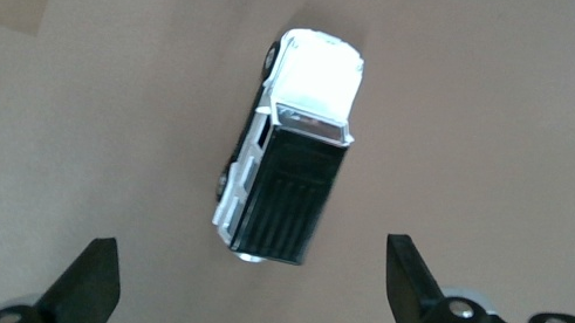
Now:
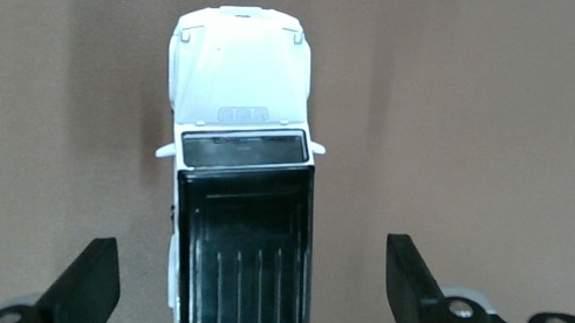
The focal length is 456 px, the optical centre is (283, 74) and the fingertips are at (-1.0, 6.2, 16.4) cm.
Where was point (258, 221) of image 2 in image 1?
[307, 168]
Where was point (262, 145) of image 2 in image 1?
[319, 125]
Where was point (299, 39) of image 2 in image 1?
[359, 68]
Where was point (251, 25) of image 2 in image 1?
[333, 50]
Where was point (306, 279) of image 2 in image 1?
[320, 211]
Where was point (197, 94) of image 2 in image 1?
[291, 83]
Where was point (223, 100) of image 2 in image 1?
[304, 91]
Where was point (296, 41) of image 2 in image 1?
[358, 69]
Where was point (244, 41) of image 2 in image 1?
[327, 59]
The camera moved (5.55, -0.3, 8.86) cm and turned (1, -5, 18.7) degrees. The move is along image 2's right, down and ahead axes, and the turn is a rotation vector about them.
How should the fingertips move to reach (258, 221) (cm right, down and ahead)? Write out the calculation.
Same point in image 1: (307, 168)
Lens distortion: small
With the camera's turn undone = (307, 168) rotated by (-1, 5, -18.7) degrees = (377, 158)
Parallax in x = 377 - 258 = 119 px
Pixels from centre = 377 - 283 = 94 px
Depth = (focal length * move right - pixels from centre * move ahead) / parallax = (456 * 5.55 - 94 * 8.86) / 119 = (2530.8 - 832.84) / 119 = 1697.96 / 119 = 14.3 cm
Right of the camera = (x - centre x) * depth / focal length = (258 - 283) * 14.3 / 456 = -0.8 cm
Down from the camera = (y - centre y) * depth / focal length = (221 - 74) * 14.3 / 456 = 4.6 cm
Offset = (right, down, depth) - fingertips = (-0.8, 4.6, 14.3) - (-1.0, 6.2, 16.4) = (0.2, -1.6, -2.1) cm
Between the fingers? maybe
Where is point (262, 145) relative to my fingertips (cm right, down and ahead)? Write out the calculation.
Same point in image 1: (319, 125)
Lens distortion: small
With the camera's turn undone = (319, 125) rotated by (-1, 5, -18.7) degrees = (375, 113)
Parallax in x = 375 - 262 = 113 px
Pixels from centre = 375 - 283 = 92 px
Depth = (focal length * move right - pixels from centre * move ahead) / parallax = (456 * 5.55 - 92 * 8.86) / 113 = (2530.8 - 815.12) / 113 = 1715.68 / 113 = 15.2 cm
Right of the camera = (x - centre x) * depth / focal length = (262 - 283) * 15.2 / 456 = -0.7 cm
Down from the camera = (y - centre y) * depth / focal length = (145 - 74) * 15.2 / 456 = 2.4 cm
Offset = (right, down, depth) - fingertips = (-0.7, 2.4, 15.2) - (-1.0, 6.2, 16.4) = (0.3, -3.8, -1.2) cm
Between the fingers? no
